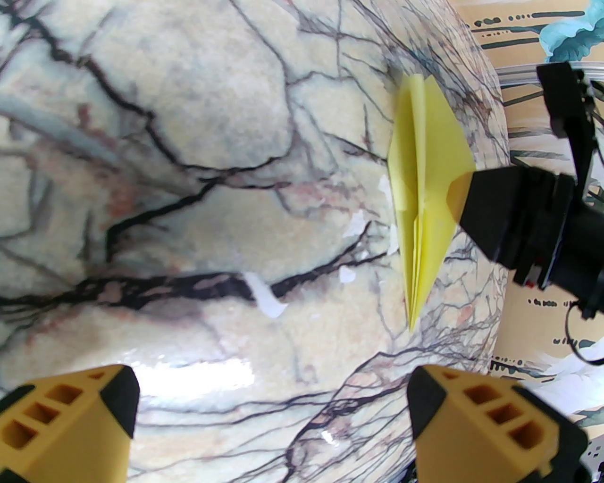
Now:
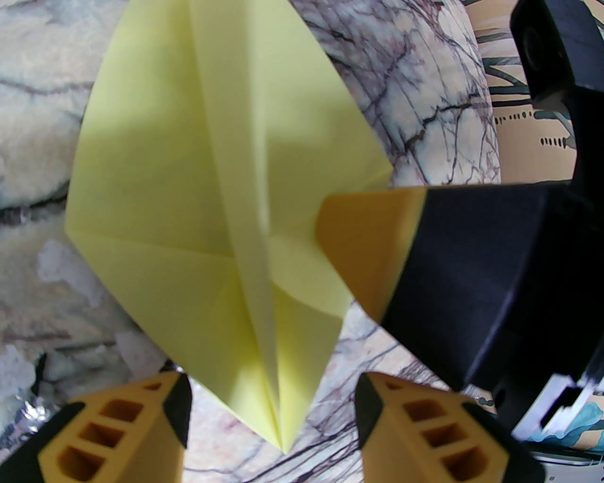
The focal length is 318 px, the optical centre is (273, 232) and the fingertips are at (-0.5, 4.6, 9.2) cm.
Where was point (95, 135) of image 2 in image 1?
[394, 138]
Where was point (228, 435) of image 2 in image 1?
[401, 306]
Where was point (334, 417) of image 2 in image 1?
[428, 332]
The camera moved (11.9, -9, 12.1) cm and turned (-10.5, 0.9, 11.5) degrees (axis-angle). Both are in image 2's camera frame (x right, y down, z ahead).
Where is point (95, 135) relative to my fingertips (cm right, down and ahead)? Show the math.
Same point in image 1: (394, 138)
Lens distortion: too large to triangulate
Depth by eye ≈ 7.5 cm
Right of the camera ≈ -5.0 cm
Down from the camera ≈ -2.7 cm
From the fingertips = (right, down, depth) − fingertips = (-5.0, -2.7, 7.5) − (-0.5, 4.6, 9.2) = (-4.5, -7.3, -1.7) cm
If I closed now, would that point be between the fingertips? no
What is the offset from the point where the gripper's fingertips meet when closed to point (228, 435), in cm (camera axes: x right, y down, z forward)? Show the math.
Same point in image 1: (401, 306)
Lens distortion: too large to triangulate
Depth by eye ≈ 11.0 cm
Right of the camera ≈ -1.9 cm
Down from the camera ≈ 8.5 cm
From the fingertips = (right, down, depth) − fingertips = (-1.9, 8.5, 11.0) − (-0.5, 4.6, 9.2) = (-1.4, 3.9, 1.8) cm
If I closed now, would that point be between the fingertips? no
